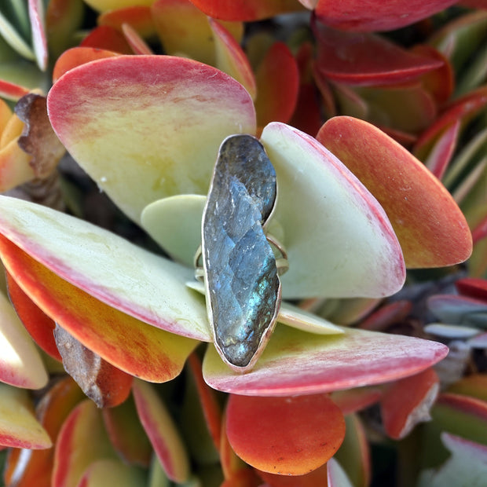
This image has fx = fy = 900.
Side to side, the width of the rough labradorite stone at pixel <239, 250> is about 1.5 centimetres.
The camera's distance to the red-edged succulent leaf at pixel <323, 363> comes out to 17.8 centimetres.
